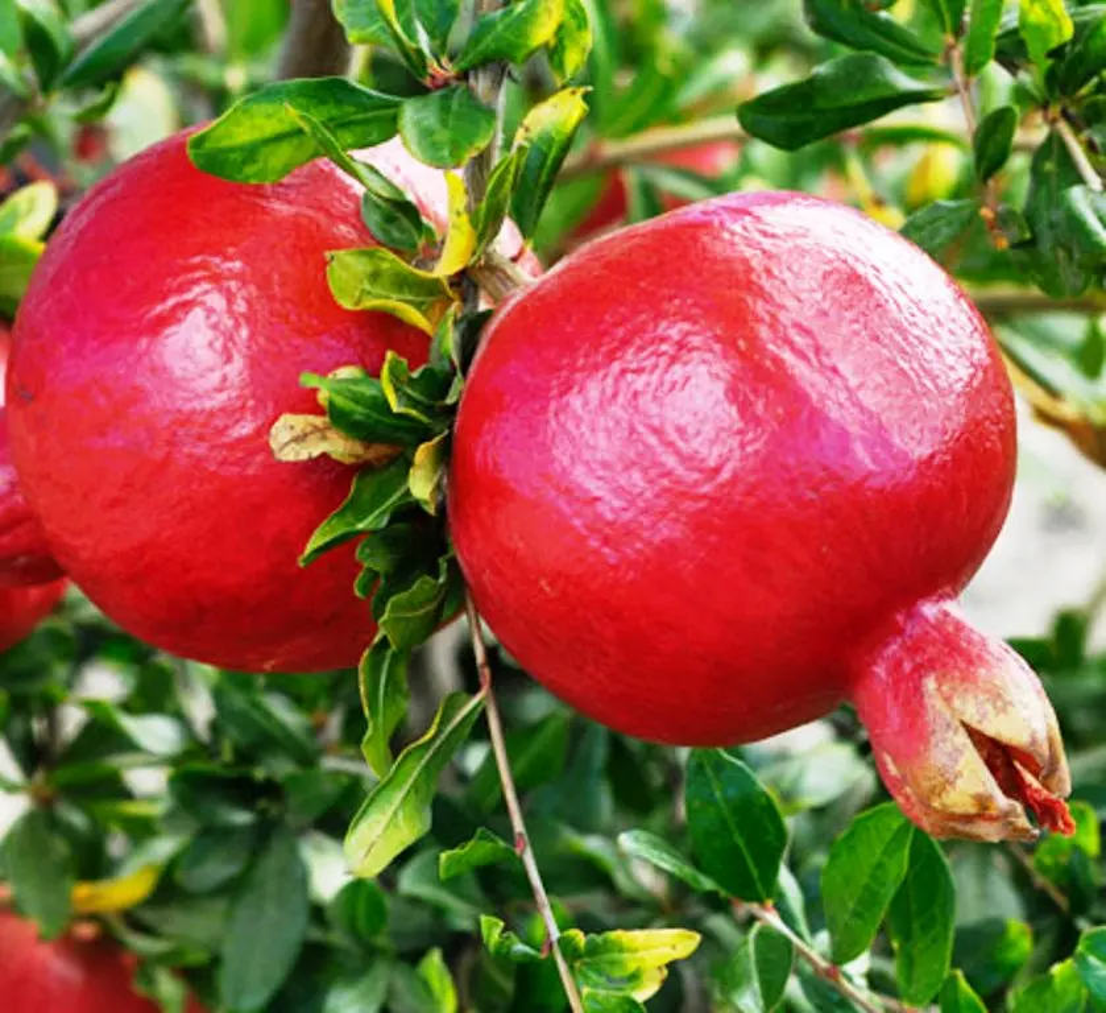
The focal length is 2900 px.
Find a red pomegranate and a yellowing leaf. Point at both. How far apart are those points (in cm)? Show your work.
Red pomegranate: at (756, 499), depth ≈ 42.4 cm
Yellowing leaf: at (323, 442), depth ≈ 45.4 cm
Offset in the image plane ≈ 6.6 cm
Depth offset = 45.4 - 42.4 = 3.0 cm
Distance = √(offset in the image plane² + depth offset²) = √(6.6² + 3.0²) = 7.2 cm
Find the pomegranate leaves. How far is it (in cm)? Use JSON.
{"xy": [284, 136], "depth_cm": 46.7}
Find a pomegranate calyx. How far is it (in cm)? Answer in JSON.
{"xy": [961, 731], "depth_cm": 42.8}
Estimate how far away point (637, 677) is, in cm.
43.9
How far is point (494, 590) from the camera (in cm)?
45.1
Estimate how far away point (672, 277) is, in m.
0.439
